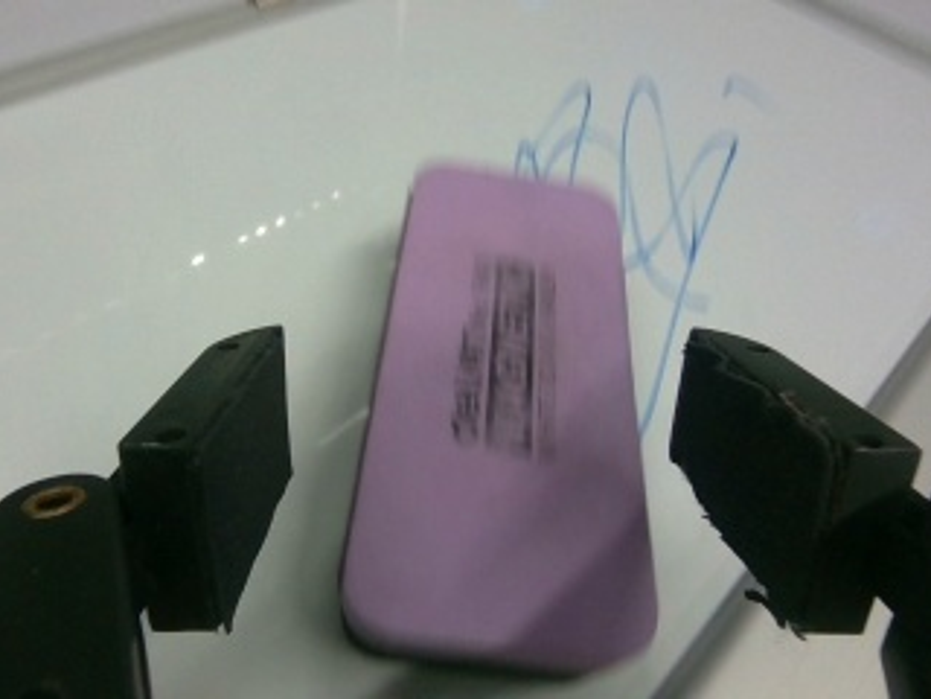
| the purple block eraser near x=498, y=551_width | 4.9 centimetres |
